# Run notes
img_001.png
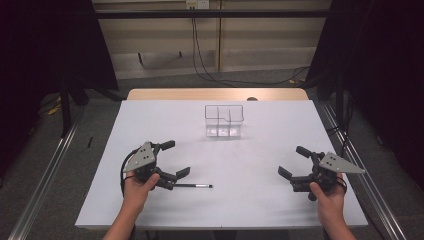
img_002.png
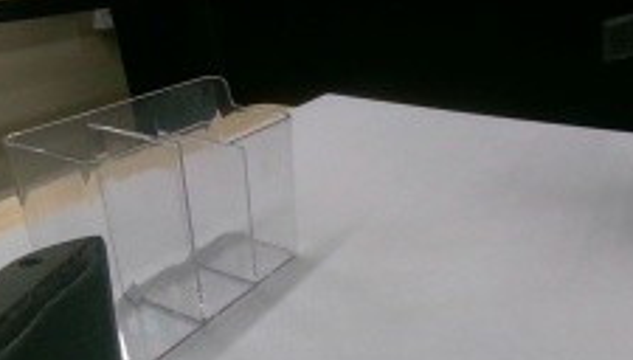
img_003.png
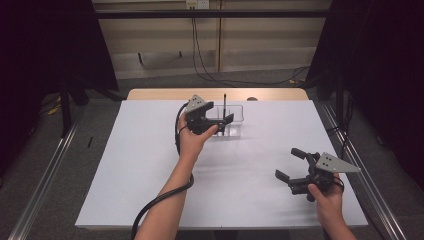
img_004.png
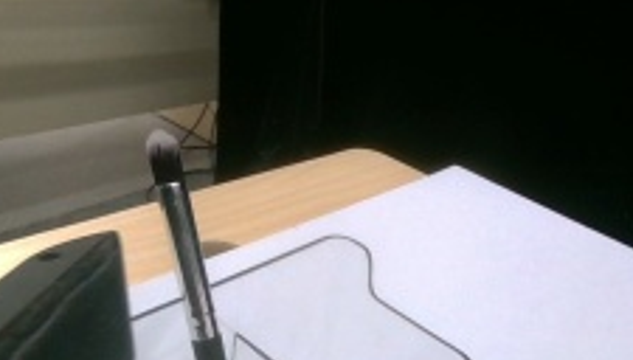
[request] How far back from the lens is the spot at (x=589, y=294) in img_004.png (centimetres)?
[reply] 37.6 cm
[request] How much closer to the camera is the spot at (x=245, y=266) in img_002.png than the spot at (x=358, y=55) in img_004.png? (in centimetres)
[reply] 101.0 cm
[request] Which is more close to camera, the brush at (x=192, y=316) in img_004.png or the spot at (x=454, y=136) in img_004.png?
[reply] the brush at (x=192, y=316) in img_004.png
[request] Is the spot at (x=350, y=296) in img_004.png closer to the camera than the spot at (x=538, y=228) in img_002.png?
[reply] yes
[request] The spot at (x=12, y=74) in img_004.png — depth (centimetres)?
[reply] 141.6 cm
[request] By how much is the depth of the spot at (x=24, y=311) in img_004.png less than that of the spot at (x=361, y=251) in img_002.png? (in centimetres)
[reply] 29.6 cm
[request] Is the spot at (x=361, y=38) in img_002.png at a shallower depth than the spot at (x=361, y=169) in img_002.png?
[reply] no
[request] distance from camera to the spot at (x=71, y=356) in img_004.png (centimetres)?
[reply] 7.4 cm
